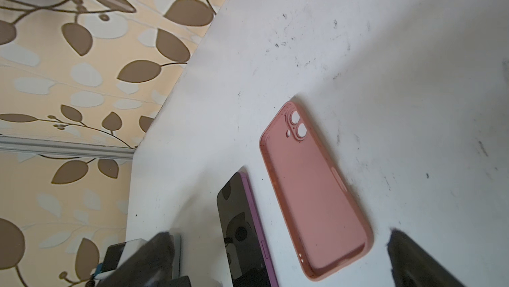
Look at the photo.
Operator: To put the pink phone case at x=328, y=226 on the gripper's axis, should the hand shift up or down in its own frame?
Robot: down
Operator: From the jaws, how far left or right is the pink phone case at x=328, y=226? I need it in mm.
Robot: 43 right
